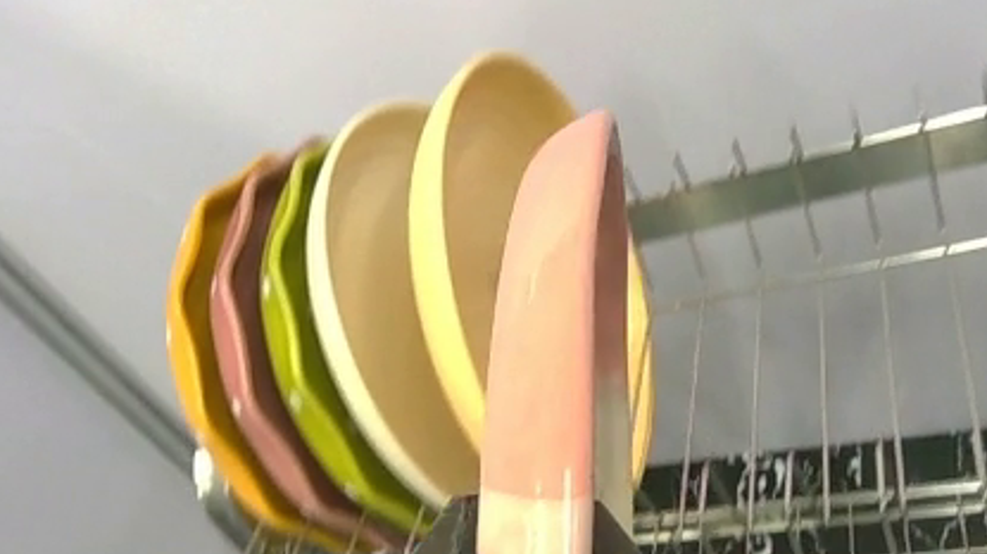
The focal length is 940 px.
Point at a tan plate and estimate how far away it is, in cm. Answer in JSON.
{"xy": [355, 234], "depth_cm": 35.1}
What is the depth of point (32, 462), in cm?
84.2
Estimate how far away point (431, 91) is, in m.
0.609
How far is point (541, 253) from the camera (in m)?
0.129
